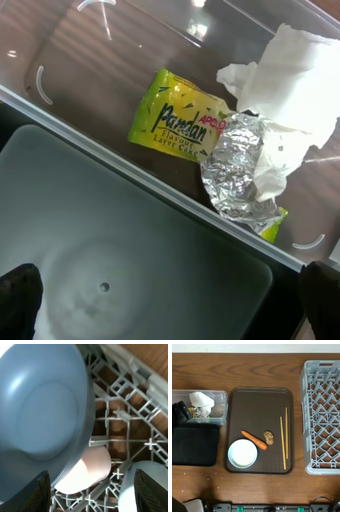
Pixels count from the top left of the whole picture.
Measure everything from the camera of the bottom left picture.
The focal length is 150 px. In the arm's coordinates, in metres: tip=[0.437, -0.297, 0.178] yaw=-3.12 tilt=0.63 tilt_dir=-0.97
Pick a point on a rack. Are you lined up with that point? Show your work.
Rack: at (161, 414)
Where the gripper would land, going straight down: (132, 457)
Offset right in the image ≈ 0.046 m
Offset up in the image ≈ 0.070 m
Image right, in the arm's axes = (cos(yaw), sin(yaw)) = (cos(-3.12), sin(-3.12)) = (-1.000, -0.022)
Image up, in the arm's axes = (-sin(yaw), cos(yaw)) = (0.022, -1.000)
Move = offset right × image right + offset up × image up = 0.046 × (-1.000, -0.022) + 0.070 × (0.022, -1.000) = (-0.044, -0.071) m
Target = tip + move = (0.437, -0.297) + (-0.044, -0.071) = (0.393, -0.368) m
Distance to move = √((-0.044)² + (-0.071)²) = 0.084 m
Lined up (within 0.02 m)? 0.084 ≥ 0.02, so no
